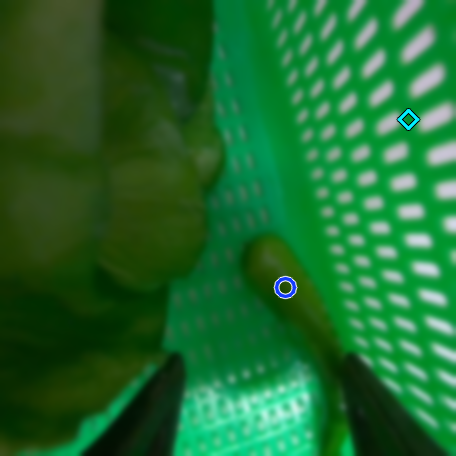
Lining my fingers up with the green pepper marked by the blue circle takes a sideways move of 9 mm right.
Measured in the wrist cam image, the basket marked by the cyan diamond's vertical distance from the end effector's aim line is 81 mm up.
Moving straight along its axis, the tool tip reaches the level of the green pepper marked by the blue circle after 12 mm.
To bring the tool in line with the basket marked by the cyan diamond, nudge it right.
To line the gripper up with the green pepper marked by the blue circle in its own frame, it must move 26 mm up.
